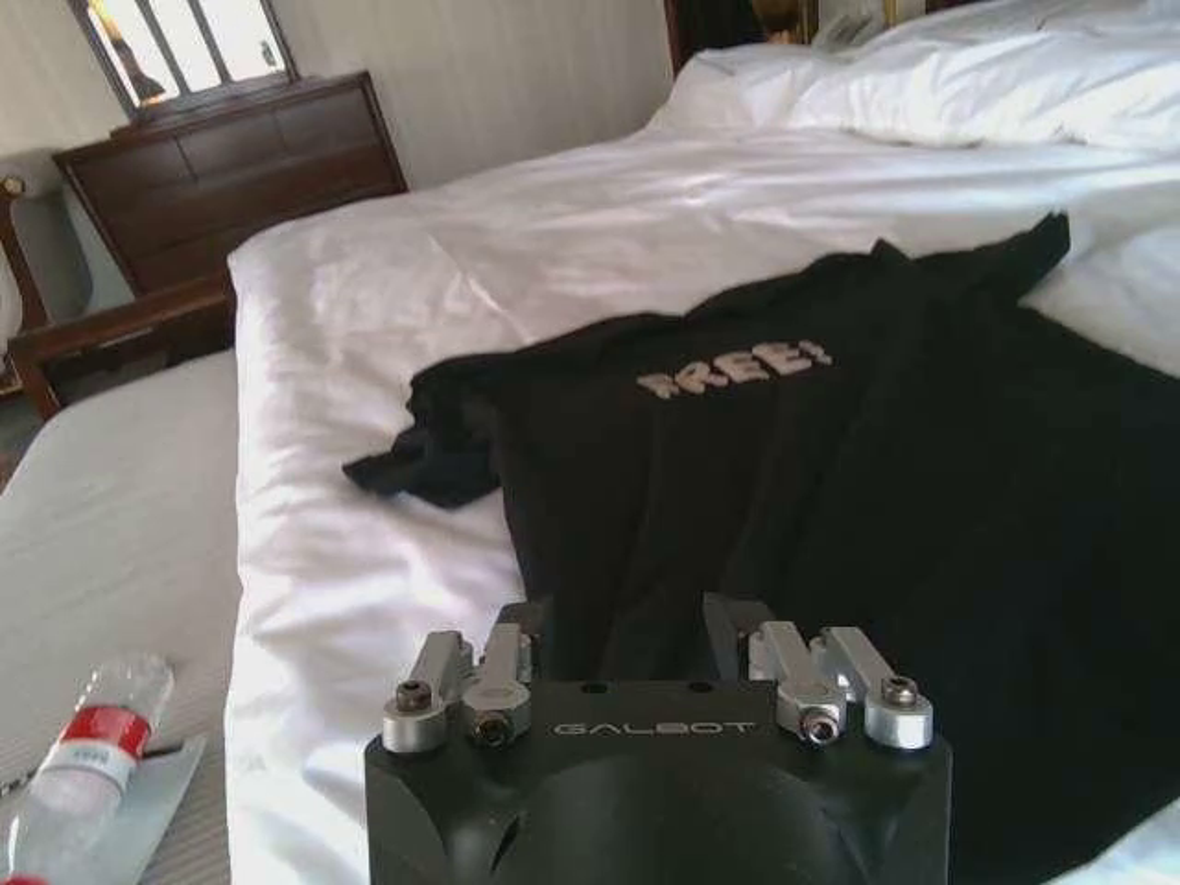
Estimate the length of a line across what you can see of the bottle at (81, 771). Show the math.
True size ~ 6.2 cm
Edges: (48, 756), (123, 790)
Size in pixels = sqrt((123 - 48)**2 + (790 - 756)**2) = 82 px
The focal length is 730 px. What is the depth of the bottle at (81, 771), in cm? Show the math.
Distance = focal length * true size / size in pixels = 730 * 6.2 / 82 = 55.2 cm
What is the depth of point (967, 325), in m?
0.59
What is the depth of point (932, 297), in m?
0.64
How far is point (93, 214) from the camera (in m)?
2.65
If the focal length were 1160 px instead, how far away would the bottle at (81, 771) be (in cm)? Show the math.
Distance = focal length * true size / size in pixels = 1160 * 6.2 / 82 = 87.7 cm
